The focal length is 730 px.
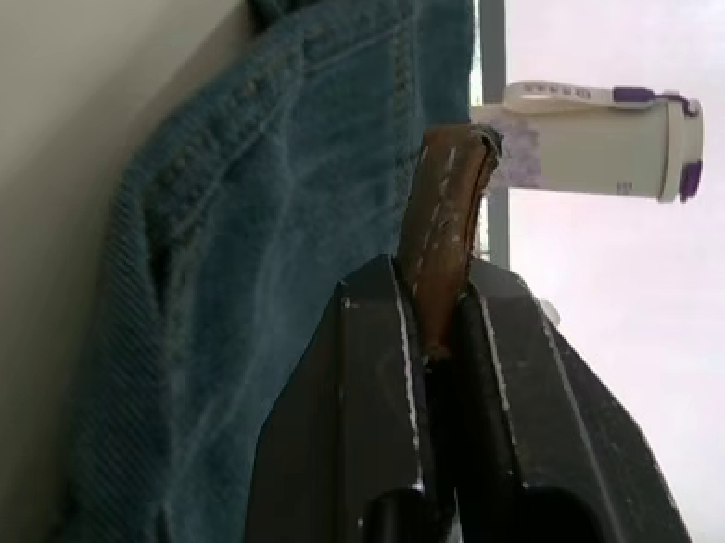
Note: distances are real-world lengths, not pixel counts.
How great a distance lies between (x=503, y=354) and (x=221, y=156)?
0.096 m

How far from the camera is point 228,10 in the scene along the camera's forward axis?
0.204 meters

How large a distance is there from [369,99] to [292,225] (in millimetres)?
55

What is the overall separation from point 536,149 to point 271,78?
1.408ft

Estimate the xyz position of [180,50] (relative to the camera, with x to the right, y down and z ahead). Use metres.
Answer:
(-0.044, -0.054, 0.176)

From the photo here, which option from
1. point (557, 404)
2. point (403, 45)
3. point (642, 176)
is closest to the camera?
point (557, 404)

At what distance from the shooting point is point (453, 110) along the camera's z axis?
268mm

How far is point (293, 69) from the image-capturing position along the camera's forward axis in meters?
0.185

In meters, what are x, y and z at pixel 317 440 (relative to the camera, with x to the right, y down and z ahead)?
(-0.004, 0.015, 0.066)

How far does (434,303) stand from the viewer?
0.081 metres

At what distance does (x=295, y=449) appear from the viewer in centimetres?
6.5

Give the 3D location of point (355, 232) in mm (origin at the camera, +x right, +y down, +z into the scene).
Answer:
(-3, -13, 240)

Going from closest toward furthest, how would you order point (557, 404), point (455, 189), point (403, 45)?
point (557, 404)
point (455, 189)
point (403, 45)

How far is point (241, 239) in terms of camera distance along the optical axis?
0.167m

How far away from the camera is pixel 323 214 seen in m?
0.221

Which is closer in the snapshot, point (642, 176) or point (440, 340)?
point (440, 340)

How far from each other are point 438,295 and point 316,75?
0.436 feet

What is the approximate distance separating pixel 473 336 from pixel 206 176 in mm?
88

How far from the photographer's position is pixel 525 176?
58.1cm

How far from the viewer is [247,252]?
0.169 metres

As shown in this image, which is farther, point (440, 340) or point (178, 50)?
point (178, 50)

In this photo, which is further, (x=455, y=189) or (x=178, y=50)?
(x=178, y=50)
